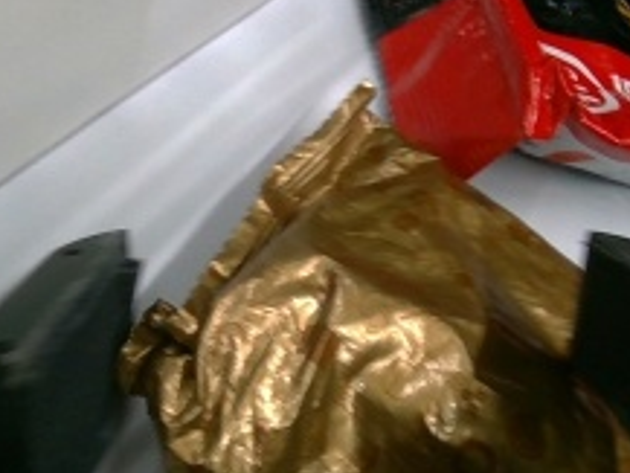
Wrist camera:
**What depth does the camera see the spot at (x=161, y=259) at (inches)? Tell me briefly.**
Close to 4.5 in.

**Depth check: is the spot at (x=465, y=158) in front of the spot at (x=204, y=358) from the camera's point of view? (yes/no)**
no

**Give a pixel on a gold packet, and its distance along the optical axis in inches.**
(x=381, y=375), 3.1 in

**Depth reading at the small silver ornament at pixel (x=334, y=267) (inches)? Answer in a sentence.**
I can't spot any small silver ornament.

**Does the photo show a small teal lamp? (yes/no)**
no

